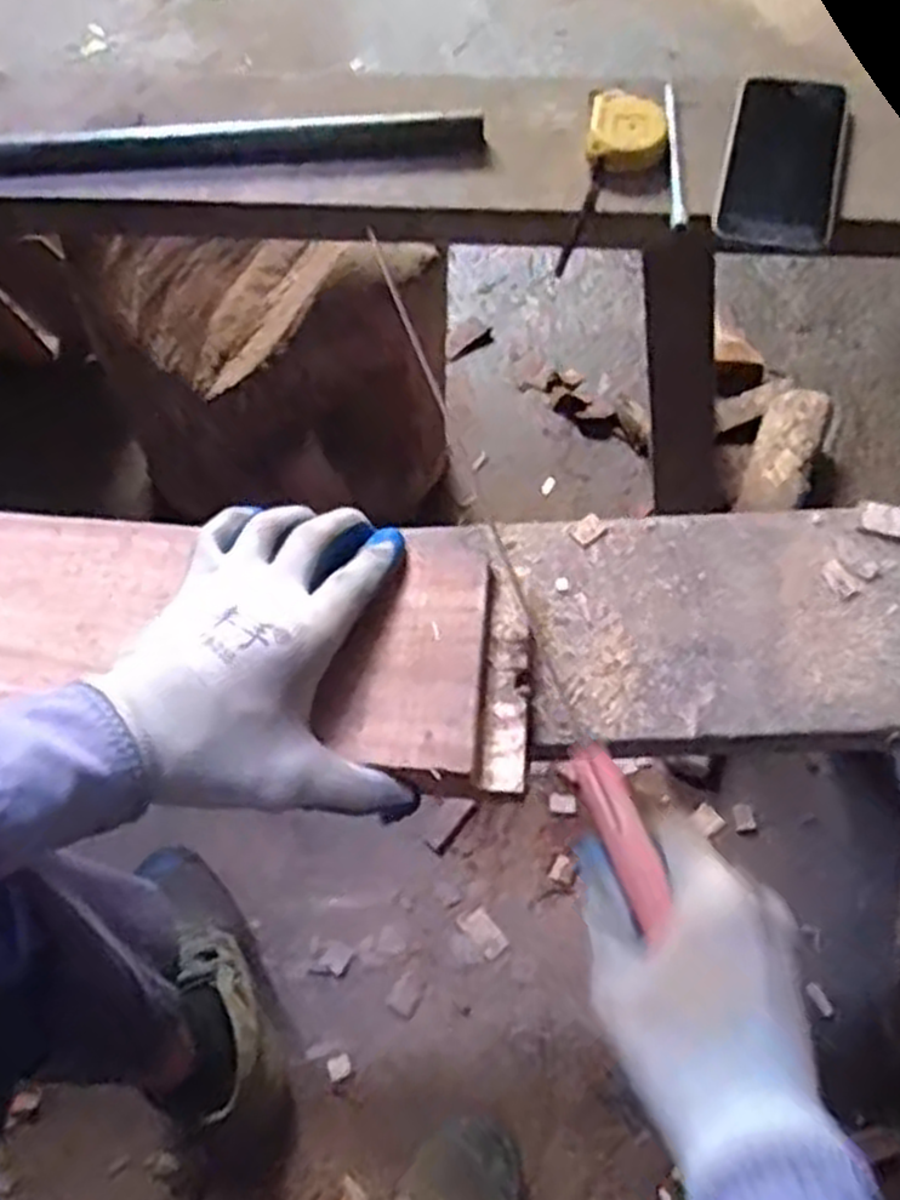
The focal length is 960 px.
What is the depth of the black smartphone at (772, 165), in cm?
65.6
